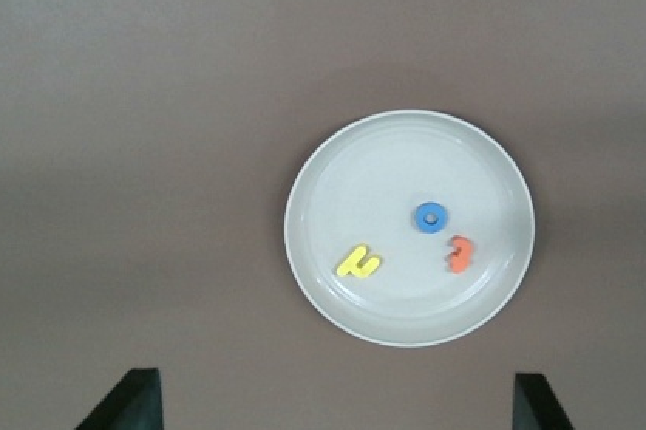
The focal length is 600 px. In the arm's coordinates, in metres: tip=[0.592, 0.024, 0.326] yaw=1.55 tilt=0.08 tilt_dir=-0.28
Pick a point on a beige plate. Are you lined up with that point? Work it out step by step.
Beige plate: at (380, 180)
Spot straight below the gripper: (373, 162)
Error right in the picture: about 0.005 m
Error up in the picture: about -0.015 m
Picture right, in the arm's axes = (cos(yaw), sin(yaw)) = (cos(1.55), sin(1.55)) = (0.021, 1.000)
Picture up, in the arm's axes = (-sin(yaw), cos(yaw)) = (-1.000, 0.021)
Move = error right * picture right + error up * picture up = 0.005 * (0.021, 1.000) + (-0.015) * (-1.000, 0.021) = (0.015, 0.005) m
Goal = tip + move = (0.592, 0.024) + (0.015, 0.005) = (0.607, 0.029) m
Length of the move = sqrt(0.015^2 + 0.005^2) = 0.016 m
Lined up (within 0.02 m)? 0.016 < 0.02, so yes
